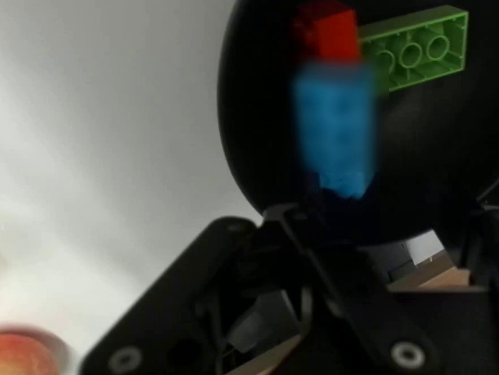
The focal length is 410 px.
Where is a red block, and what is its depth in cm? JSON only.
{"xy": [324, 22], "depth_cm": 18.7}
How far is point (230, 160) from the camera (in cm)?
17.7
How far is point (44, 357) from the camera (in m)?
0.252
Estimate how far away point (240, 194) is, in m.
0.261
